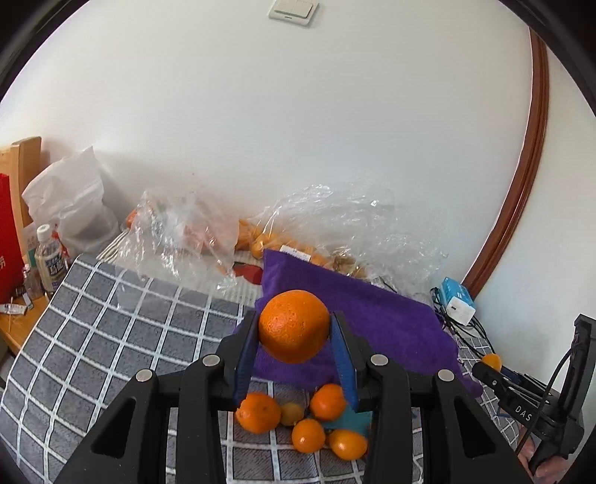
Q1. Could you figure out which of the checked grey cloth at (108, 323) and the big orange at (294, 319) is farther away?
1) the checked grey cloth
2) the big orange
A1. 1)

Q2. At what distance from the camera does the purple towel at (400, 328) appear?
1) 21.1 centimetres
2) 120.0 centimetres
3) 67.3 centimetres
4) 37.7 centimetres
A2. 4)

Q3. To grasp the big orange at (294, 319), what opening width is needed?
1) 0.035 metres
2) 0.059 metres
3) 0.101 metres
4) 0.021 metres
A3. 1)

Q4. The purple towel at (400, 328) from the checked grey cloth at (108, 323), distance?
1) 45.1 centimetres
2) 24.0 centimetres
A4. 1)

